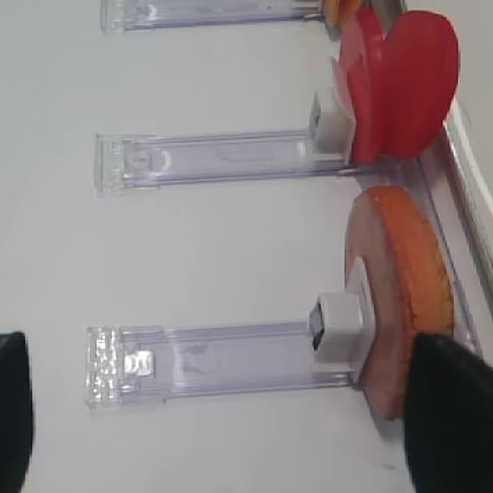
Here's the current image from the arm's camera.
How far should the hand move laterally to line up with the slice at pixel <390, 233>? 68 mm right.
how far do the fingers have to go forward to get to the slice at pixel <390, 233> 136 mm.
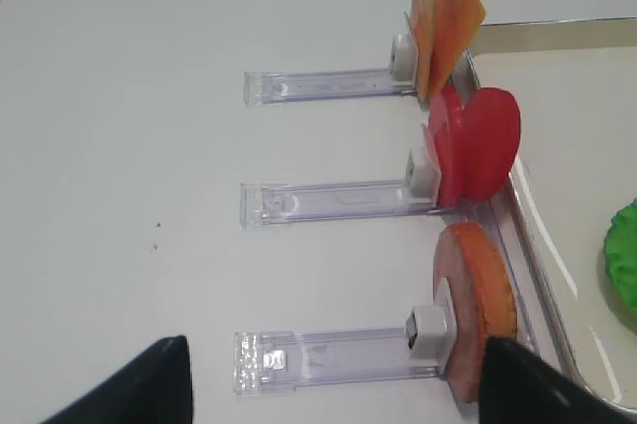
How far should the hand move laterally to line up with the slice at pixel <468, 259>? 68 mm right.
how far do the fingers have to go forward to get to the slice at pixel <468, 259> 135 mm.
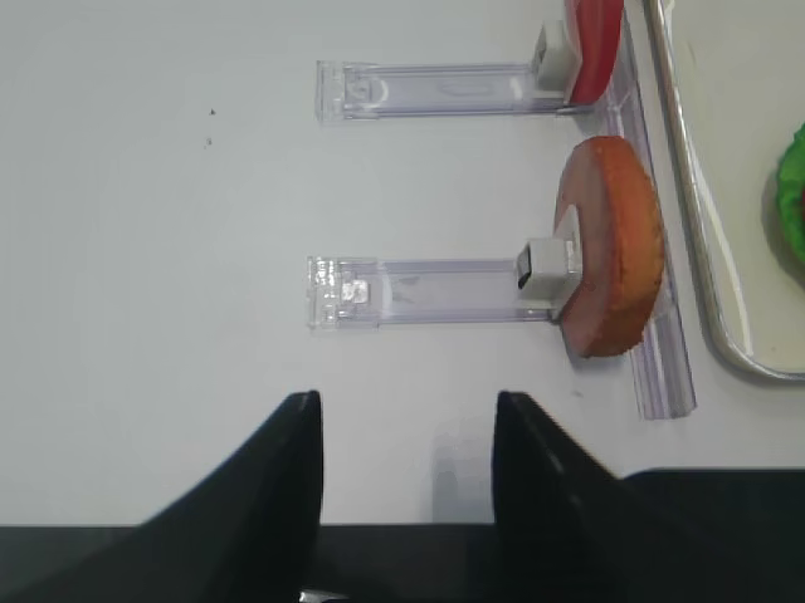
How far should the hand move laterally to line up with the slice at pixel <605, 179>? 78 mm right.
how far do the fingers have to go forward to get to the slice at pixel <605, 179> 133 mm.
